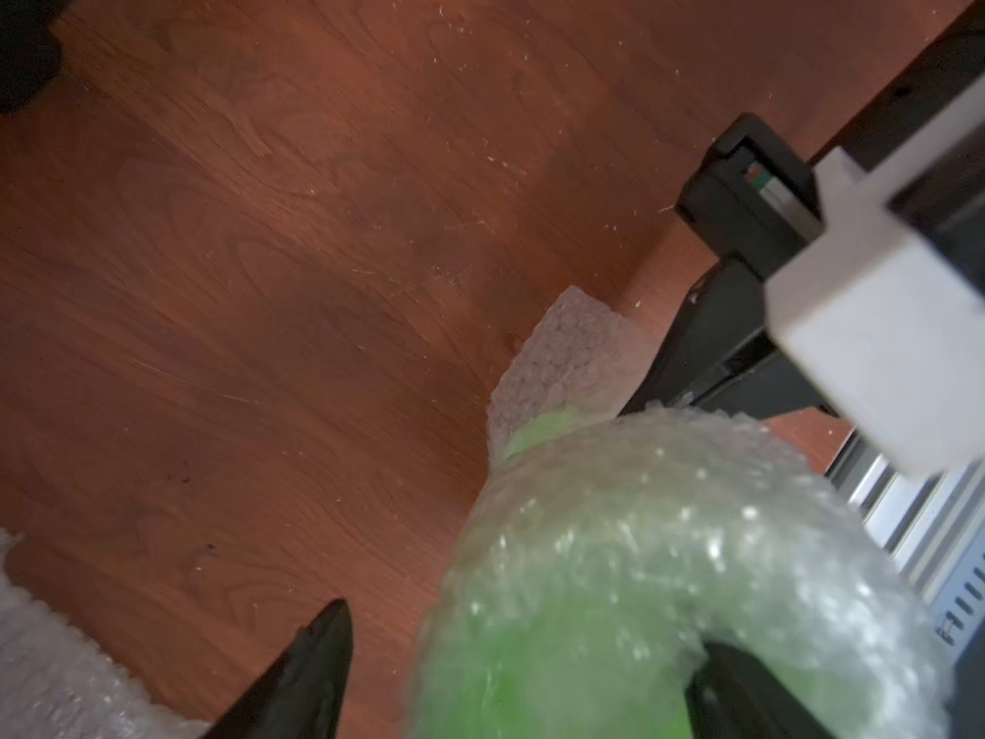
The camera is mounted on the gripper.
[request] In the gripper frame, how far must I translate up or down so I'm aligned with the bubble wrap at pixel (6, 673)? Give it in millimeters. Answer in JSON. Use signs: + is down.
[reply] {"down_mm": 131}
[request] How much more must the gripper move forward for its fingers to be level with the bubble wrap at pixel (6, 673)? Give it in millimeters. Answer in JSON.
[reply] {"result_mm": 60}
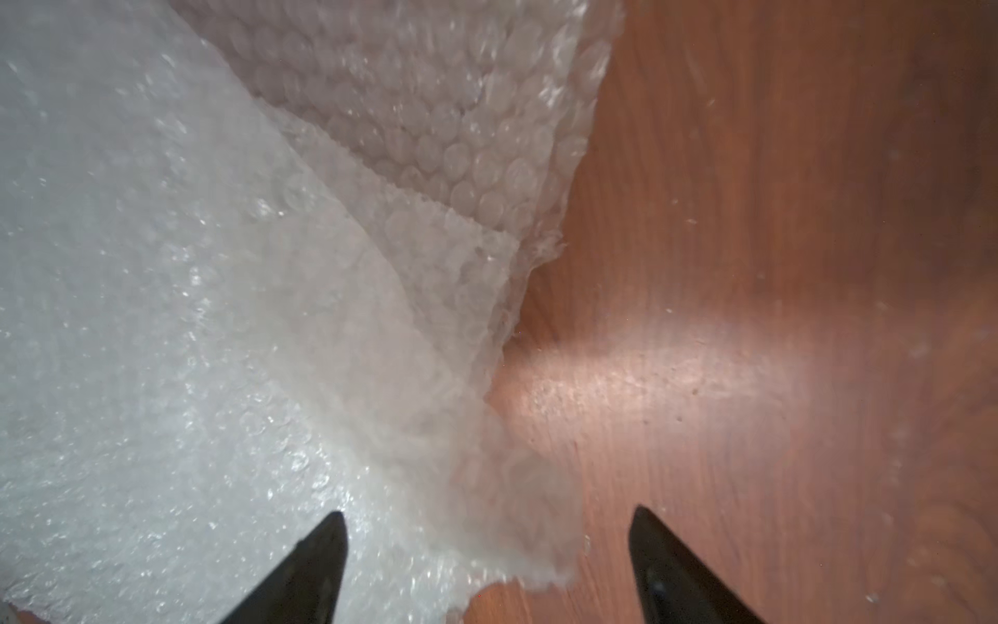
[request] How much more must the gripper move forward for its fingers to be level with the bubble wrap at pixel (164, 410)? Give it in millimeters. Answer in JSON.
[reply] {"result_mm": 54}
